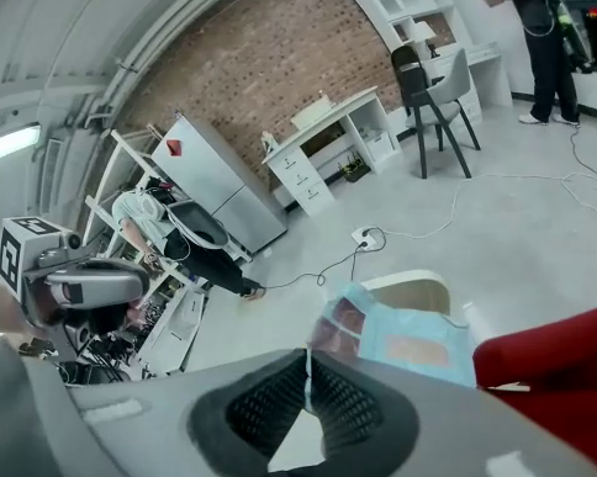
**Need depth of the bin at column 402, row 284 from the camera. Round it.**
0.2 m.

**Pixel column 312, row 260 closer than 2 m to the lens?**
Yes.

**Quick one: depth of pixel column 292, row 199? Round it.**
2.5 m.

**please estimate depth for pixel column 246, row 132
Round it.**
2.0 m.

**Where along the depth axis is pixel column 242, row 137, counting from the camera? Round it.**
2.0 m.

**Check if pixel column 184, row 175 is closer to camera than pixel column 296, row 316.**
No.

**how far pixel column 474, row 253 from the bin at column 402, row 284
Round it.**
0.8 m.

